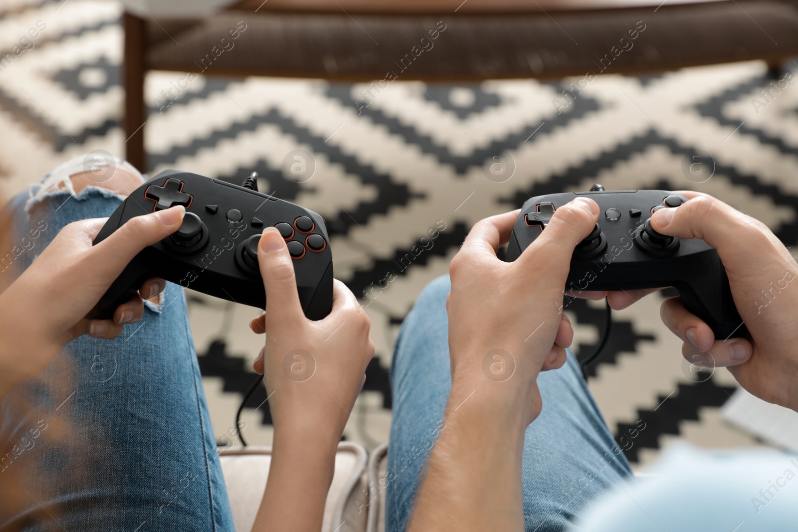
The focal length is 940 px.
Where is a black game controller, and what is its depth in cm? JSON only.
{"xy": [636, 255], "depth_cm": 60.1}
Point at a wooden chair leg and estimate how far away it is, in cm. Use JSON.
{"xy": [135, 91], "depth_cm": 113.4}
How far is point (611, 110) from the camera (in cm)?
137.3
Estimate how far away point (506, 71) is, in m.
1.13
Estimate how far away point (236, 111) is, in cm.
133.8
